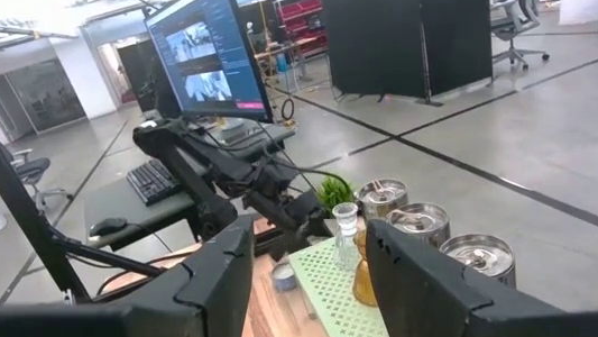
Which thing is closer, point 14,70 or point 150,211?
point 150,211

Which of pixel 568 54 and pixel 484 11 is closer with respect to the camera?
pixel 484 11

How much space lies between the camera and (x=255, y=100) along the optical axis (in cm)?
113.4

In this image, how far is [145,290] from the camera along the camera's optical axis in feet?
0.21

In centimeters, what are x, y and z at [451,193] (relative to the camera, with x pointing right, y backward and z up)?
(106.2, -261.8, -17.7)

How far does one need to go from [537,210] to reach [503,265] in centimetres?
218.7

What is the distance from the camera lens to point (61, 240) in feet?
2.54

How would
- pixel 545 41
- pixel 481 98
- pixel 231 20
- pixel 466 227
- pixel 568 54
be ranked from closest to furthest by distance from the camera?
pixel 231 20 → pixel 466 227 → pixel 481 98 → pixel 568 54 → pixel 545 41

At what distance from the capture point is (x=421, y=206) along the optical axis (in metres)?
0.54

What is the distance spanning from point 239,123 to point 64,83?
17.487 feet

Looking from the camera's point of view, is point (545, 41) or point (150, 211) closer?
point (150, 211)

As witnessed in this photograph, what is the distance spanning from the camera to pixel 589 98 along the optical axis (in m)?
3.46

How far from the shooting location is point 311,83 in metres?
6.46

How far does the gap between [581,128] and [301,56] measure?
13.254 feet

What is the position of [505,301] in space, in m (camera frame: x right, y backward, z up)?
(0.035, -0.063, -0.022)

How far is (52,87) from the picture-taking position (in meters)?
5.42

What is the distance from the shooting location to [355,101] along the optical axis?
5.17 m

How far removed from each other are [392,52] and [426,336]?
15.402ft

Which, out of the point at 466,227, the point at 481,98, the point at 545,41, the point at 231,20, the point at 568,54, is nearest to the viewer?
the point at 231,20

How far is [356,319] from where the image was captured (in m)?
0.48

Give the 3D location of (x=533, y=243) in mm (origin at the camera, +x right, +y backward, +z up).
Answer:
(1247, -2012, -398)

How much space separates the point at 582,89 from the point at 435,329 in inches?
180.53

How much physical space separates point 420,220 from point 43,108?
6.55 meters
